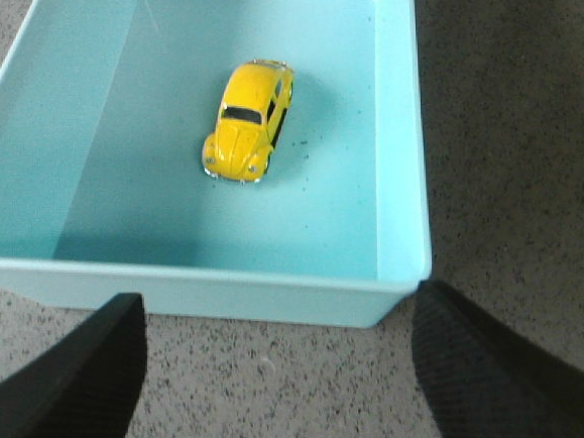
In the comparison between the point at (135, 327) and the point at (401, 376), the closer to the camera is the point at (135, 327).
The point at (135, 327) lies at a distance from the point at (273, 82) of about 0.270 metres.
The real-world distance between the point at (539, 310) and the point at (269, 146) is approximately 0.204 metres.
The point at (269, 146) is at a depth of 0.348 metres.
